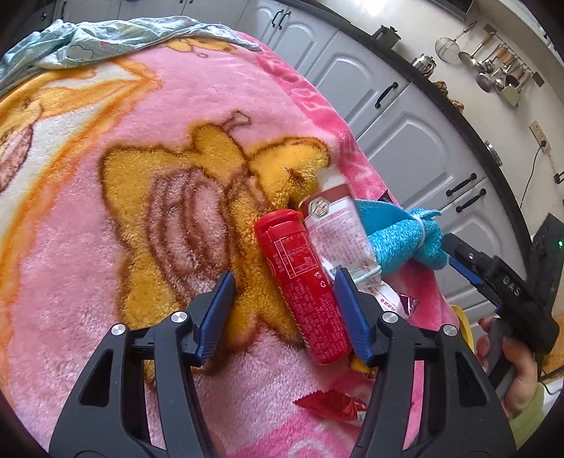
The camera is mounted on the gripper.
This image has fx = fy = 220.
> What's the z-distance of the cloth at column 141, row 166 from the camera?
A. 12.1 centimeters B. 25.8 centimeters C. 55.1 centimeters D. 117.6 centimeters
A. 12.1 centimeters
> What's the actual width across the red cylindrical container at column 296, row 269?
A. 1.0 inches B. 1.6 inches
A. 1.0 inches
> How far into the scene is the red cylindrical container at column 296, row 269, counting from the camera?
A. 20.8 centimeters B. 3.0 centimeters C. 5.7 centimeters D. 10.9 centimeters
D. 10.9 centimeters
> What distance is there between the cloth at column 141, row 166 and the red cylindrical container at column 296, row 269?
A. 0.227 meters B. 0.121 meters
B. 0.121 meters
